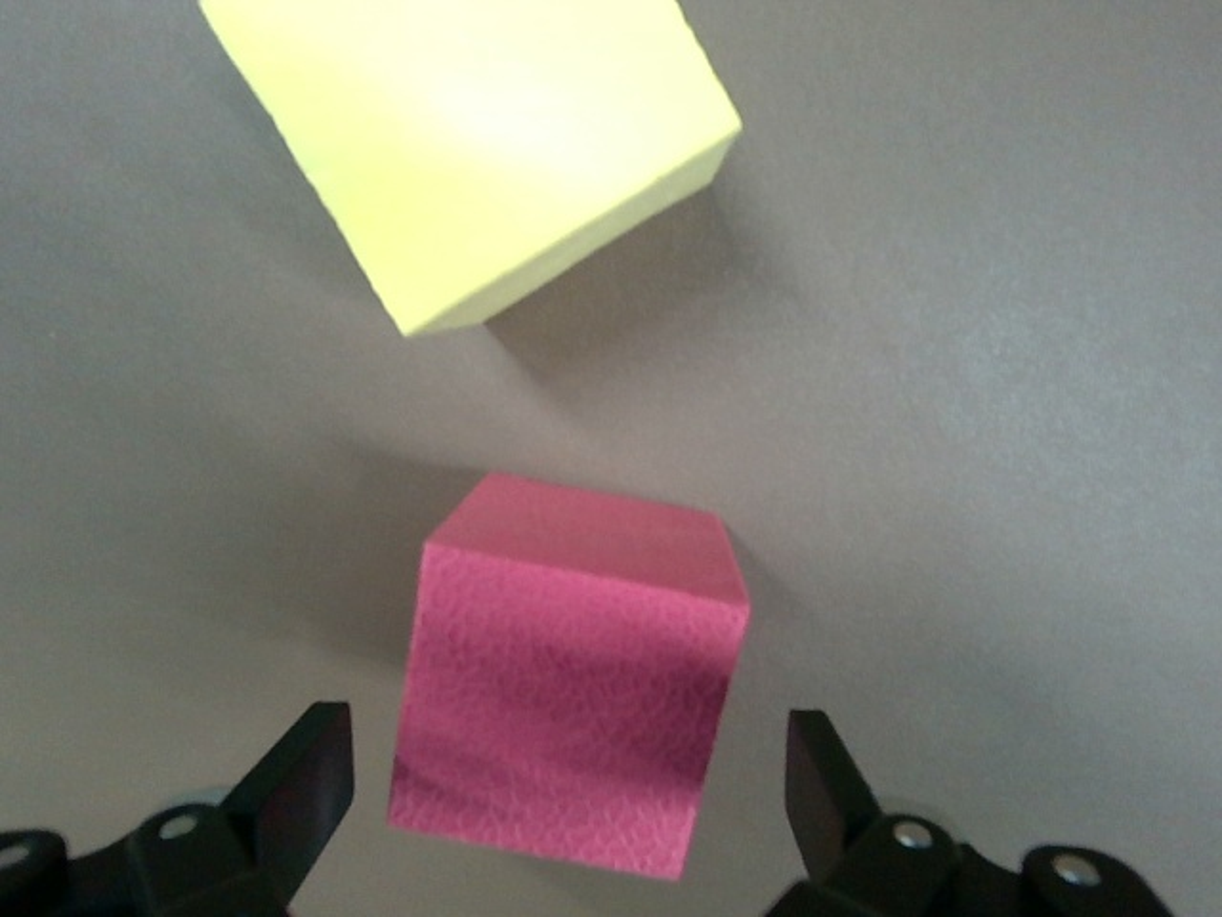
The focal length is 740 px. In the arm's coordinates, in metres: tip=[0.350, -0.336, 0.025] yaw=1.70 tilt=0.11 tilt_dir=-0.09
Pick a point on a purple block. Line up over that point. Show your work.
Purple block: pixel (583, 616)
Where the gripper would land: (570, 746)
Gap right in the image ≈ 0.006 m
Gap up in the image ≈ 0.042 m
Image right, in the arm's axes = (cos(yaw), sin(yaw)) = (cos(1.70), sin(1.70)) = (-0.129, 0.992)
Image up, in the arm's axes = (-sin(yaw), cos(yaw)) = (-0.992, -0.129)
Move = gap right · image right + gap up · image up = 0.006 · (-0.129, 0.992) + 0.042 · (-0.992, -0.129) = (-0.042, 0.001) m
Goal = tip + move = (0.350, -0.336) + (-0.042, 0.001) = (0.308, -0.335) m
Distance to move = √((-0.042)² + 0.001²) = 0.042 m
Lined up before moving (within 0.02 m)? 0.042 ≥ 0.02, so no
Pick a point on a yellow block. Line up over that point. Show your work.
Yellow block: pixel (482, 142)
Where the gripper would land: (570, 746)
Gap right in the image ≈ -0.008 m
Gap up in the image ≈ 0.120 m
Image right, in the arm's axes = (cos(yaw), sin(yaw)) = (cos(1.70), sin(1.70)) = (-0.129, 0.992)
Image up, in the arm's axes = (-sin(yaw), cos(yaw)) = (-0.992, -0.129)
Move = gap right · image right + gap up · image up = -0.008 · (-0.129, 0.992) + 0.120 · (-0.992, -0.129) = (-0.118, -0.023) m
Goal = tip + move = (0.350, -0.336) + (-0.118, -0.023) = (0.232, -0.359) m
Distance to move = √((-0.118)² + (-0.023)²) = 0.120 m
Lined up before moving (within 0.02 m)? 0.120 ≥ 0.02, so no
